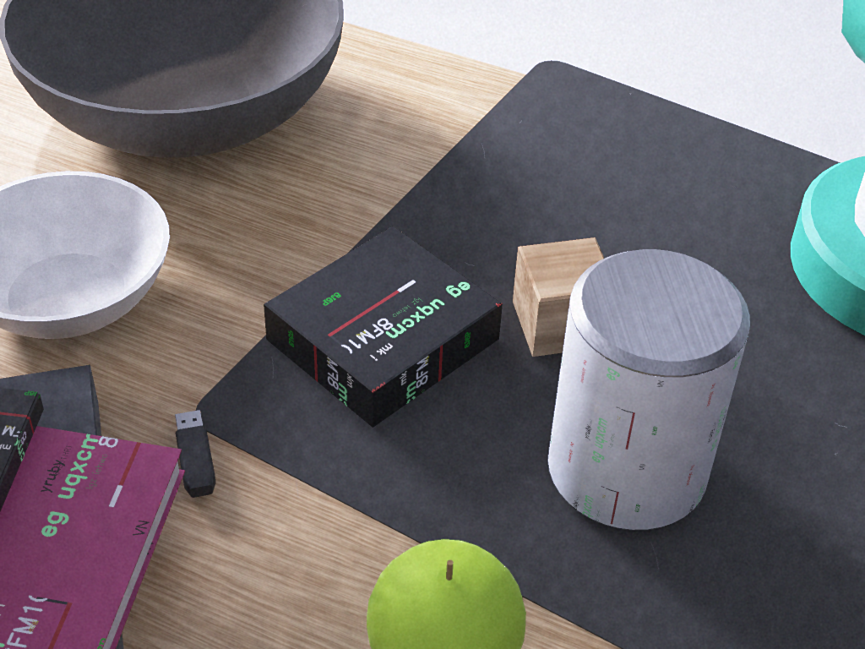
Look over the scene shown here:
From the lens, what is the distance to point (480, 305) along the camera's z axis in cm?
68.1

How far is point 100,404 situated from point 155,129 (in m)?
0.157

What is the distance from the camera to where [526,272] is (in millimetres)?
682

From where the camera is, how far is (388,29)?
2.288 metres

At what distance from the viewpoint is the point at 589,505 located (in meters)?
0.613

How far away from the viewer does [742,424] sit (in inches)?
26.23

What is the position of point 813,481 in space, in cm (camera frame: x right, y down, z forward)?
(17.8, 7.3, 64.3)

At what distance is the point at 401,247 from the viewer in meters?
0.709

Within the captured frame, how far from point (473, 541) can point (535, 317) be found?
0.122 m

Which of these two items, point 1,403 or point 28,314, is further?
point 28,314

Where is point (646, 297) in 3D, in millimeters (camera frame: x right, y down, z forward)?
(88, -11, 568)

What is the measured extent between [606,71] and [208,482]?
5.629 ft

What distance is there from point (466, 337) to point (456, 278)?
0.035 m

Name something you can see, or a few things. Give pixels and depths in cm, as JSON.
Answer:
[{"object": "can", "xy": [644, 387], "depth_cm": 54.9}, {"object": "bowl", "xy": [75, 252], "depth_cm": 73.3}]

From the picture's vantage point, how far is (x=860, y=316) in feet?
2.301

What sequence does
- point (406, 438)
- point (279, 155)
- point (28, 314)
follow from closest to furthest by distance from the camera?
point (406, 438) → point (28, 314) → point (279, 155)

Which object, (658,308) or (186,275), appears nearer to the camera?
(658,308)

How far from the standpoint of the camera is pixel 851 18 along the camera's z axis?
25.96 inches
